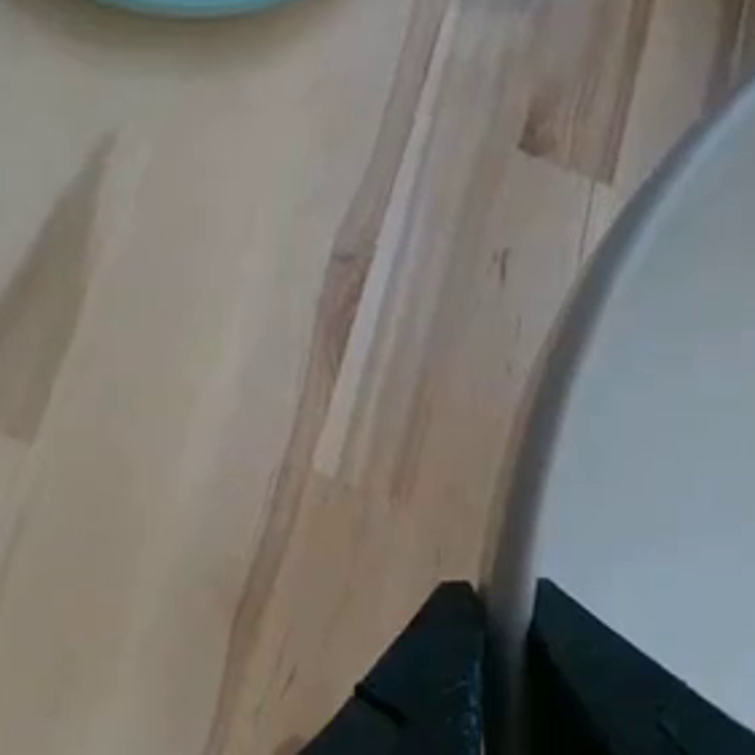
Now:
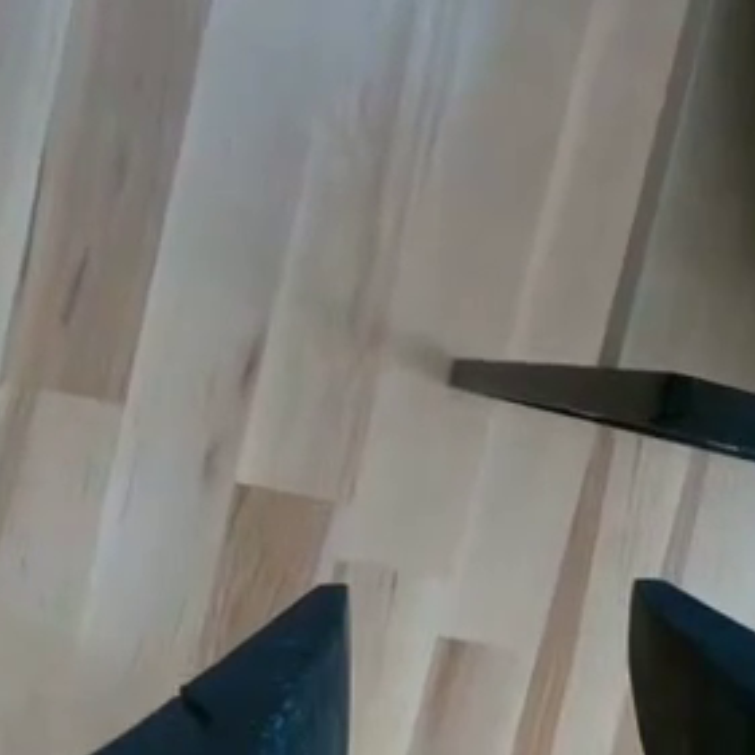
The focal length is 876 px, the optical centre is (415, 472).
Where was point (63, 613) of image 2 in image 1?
out of view
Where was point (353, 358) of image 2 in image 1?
out of view
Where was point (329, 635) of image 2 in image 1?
on the gripper
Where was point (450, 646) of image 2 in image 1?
out of view
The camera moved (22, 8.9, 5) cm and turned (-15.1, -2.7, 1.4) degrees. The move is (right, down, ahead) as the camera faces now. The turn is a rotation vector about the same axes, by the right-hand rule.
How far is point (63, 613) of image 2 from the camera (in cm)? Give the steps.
In image 1: out of view, so can't triangulate
Estimated depth: about 32.1 cm
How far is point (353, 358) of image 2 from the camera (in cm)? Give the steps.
In image 1: out of view, so can't triangulate
Estimated depth: about 32.9 cm
